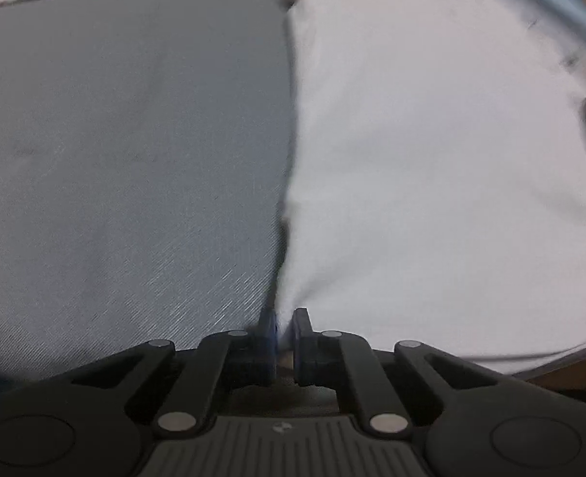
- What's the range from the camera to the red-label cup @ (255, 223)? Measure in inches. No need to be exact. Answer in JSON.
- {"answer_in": null}
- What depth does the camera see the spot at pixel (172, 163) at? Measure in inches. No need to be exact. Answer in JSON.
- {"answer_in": 7}
